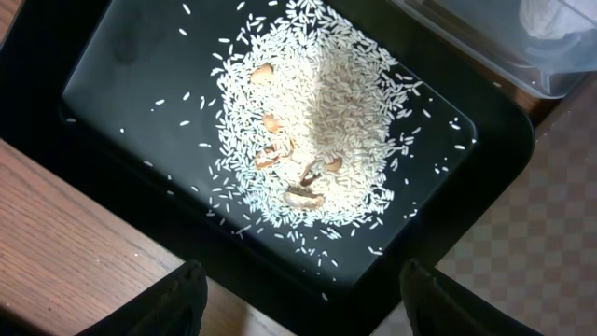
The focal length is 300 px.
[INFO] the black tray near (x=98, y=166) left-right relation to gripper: left
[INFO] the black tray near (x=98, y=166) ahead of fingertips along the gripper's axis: 11 centimeters
